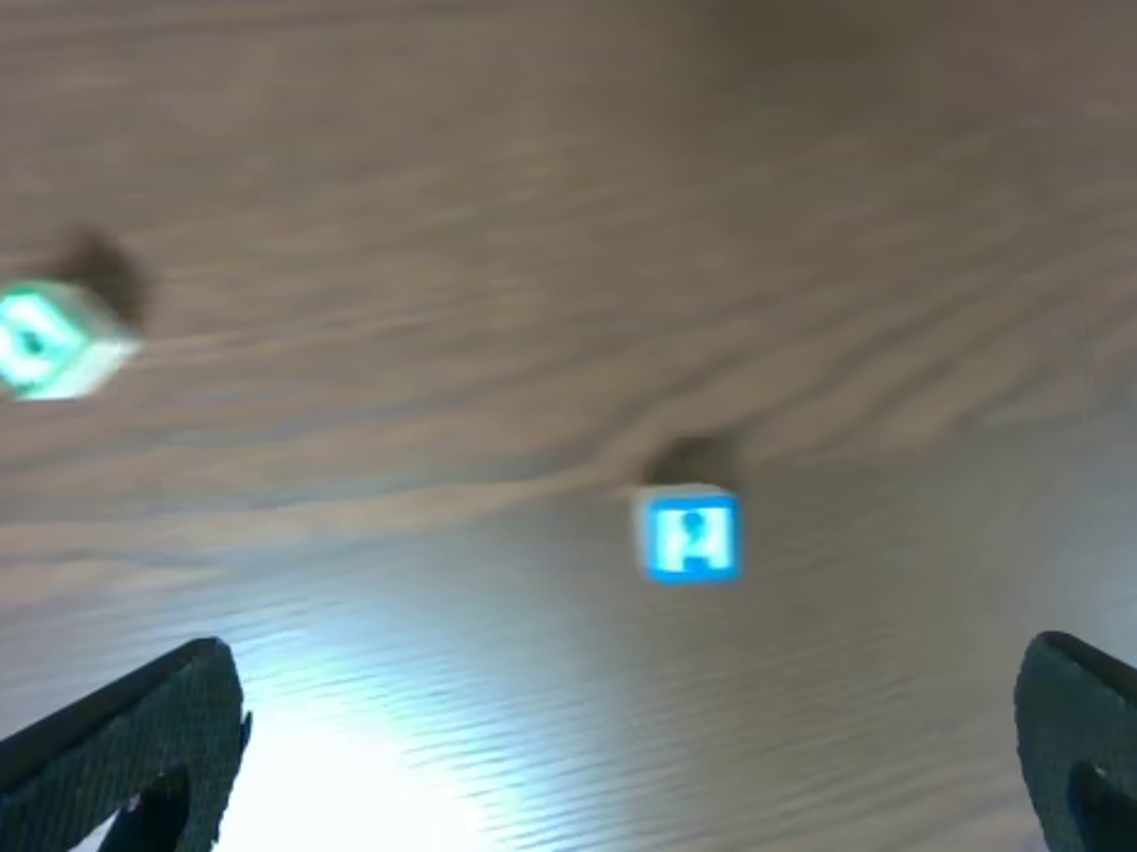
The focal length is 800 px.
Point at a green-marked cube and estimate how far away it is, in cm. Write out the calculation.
Location: (42, 337)
Endpoints: (0, 295), (94, 388)
Size in pixels = √((94 - 0)² + (388 - 295)²) = 132 px
Real size ≈ 4.2 cm
Depth = focal length · real size / size in pixels = 800 · 4.2 / 132 = 25.5 cm
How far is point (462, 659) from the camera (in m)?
0.304
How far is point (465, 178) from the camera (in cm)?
29.7
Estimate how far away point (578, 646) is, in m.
0.309
